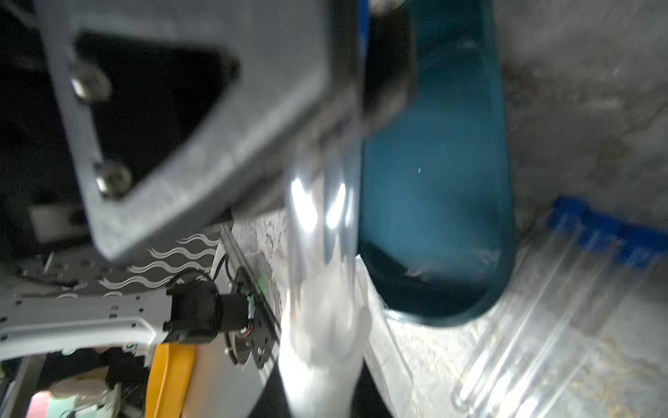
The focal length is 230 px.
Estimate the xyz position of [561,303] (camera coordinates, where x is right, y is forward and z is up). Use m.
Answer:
(0.151, 0.148, -0.058)

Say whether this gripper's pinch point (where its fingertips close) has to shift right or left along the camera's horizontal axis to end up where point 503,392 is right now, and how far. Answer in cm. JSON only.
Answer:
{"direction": "right", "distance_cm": 12.5}

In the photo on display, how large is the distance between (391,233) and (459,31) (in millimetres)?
187

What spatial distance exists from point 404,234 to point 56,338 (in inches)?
16.23

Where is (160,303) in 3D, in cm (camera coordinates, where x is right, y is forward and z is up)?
(-24.2, 34.6, -13.6)

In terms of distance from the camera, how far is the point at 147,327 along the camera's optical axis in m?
0.32

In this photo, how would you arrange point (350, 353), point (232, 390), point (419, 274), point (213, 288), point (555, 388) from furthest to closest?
point (232, 390) → point (213, 288) → point (419, 274) → point (555, 388) → point (350, 353)

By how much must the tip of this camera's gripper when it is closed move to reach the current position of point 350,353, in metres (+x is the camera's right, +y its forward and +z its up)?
(0.008, -0.020, 0.006)

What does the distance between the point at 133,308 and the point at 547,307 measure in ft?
1.48

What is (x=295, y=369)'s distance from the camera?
0.07 m

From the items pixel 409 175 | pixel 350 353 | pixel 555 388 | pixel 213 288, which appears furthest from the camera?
pixel 213 288

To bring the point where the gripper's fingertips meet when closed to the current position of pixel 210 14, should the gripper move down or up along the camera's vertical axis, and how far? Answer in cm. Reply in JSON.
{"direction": "up", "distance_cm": 7.9}

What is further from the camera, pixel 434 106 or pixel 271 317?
pixel 271 317

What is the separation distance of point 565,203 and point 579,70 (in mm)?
89

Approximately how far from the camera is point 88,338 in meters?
0.29

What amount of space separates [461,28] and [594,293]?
0.695ft

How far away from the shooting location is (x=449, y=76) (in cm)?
22.7

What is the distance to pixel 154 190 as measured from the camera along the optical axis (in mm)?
50

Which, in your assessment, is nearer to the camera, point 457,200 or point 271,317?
point 457,200

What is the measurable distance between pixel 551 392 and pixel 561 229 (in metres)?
0.10

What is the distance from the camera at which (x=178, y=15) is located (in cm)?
4.1

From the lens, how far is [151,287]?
0.65 metres

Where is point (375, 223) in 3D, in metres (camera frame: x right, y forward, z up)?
(0.059, 0.268, -0.019)

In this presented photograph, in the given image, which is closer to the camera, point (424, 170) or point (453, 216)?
point (453, 216)

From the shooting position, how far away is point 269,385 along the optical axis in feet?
0.21

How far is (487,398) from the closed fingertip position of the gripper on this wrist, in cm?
16.0

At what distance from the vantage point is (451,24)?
0.21m
